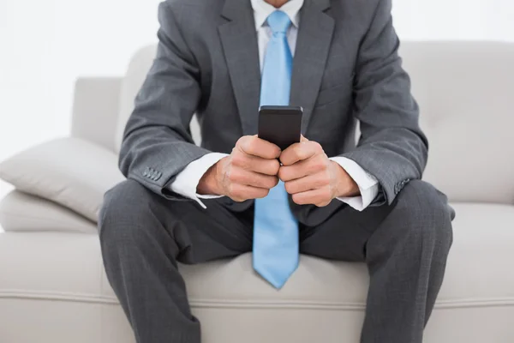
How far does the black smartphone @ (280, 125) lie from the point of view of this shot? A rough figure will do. Approximately 133 cm
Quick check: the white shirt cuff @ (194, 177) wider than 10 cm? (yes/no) No
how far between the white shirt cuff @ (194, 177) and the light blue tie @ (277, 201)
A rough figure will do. Approximately 21 cm
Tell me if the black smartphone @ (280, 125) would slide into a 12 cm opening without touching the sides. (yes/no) Yes
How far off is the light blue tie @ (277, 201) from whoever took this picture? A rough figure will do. Approximately 162 cm
